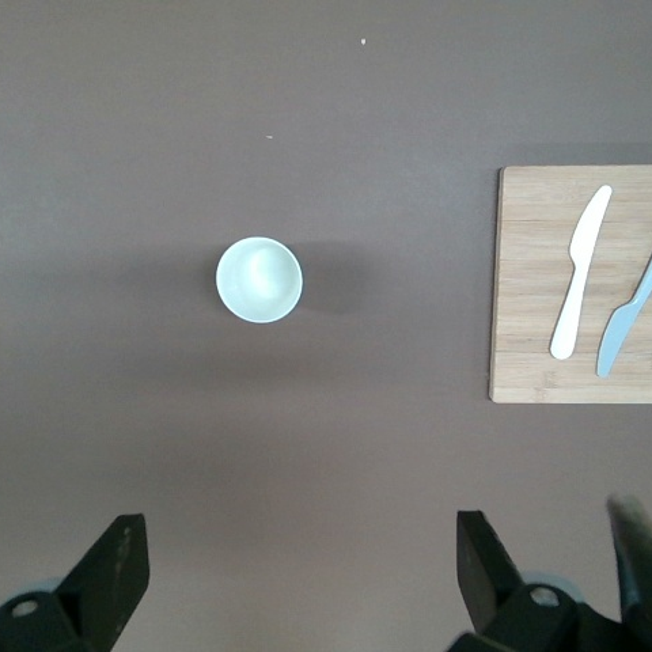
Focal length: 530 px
to get to the cup at pixel (258, 277), which way does the gripper go and how far on each axis
Answer in cm. Leave out the unit. Use signs: + is right and down and forward. [-6.4, -6.7, 38.0]
